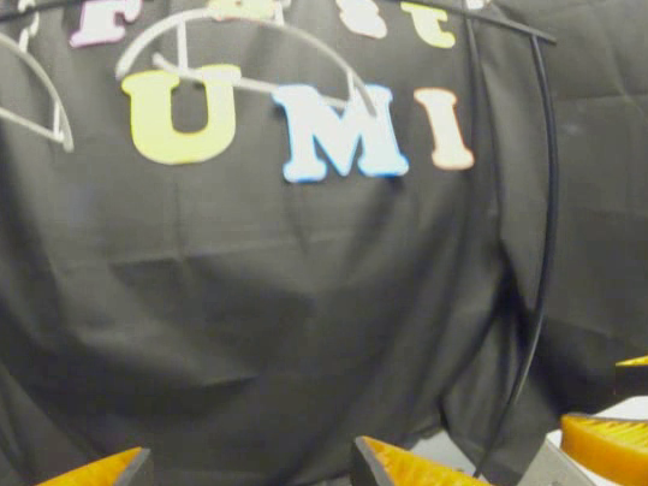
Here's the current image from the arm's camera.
The actual distance between the point at (480, 96) and the point at (96, 63) is close to 126.1 cm.
The z-distance from the camera to the point at (292, 129) is 99.6 cm.
The distance from the point at (381, 359) to the point at (399, 338) is 9.3 cm.
Between the point at (96, 63) and the point at (480, 96), the object deeper in the scene is the point at (480, 96).
In terms of distance to the camera, between the point at (534, 243) and the point at (113, 298) the larger belongs to the point at (534, 243).
Along the camera's viewing axis, the point at (381, 359) is 117.0 cm out.
